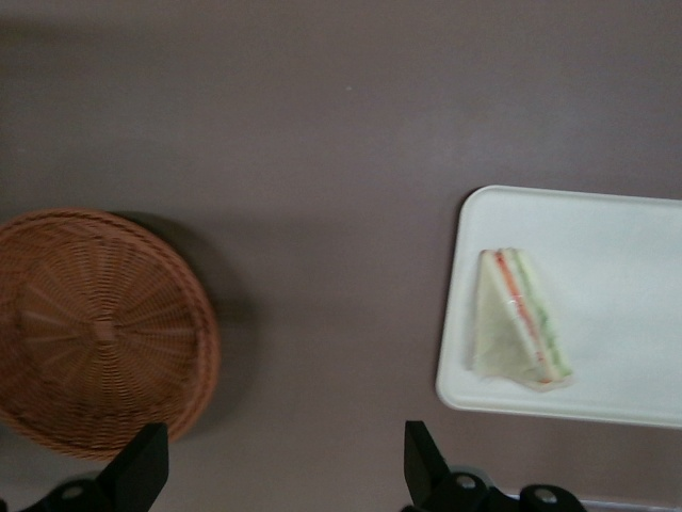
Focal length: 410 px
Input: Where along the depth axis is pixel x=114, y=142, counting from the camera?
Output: I'd estimate 45.5 centimetres.
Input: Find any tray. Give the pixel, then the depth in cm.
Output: x=629, y=277, 46.4 centimetres
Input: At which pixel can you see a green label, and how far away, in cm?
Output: No green label in view, so I can't say.
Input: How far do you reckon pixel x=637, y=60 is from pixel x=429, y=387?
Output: Just about 41.6 centimetres.
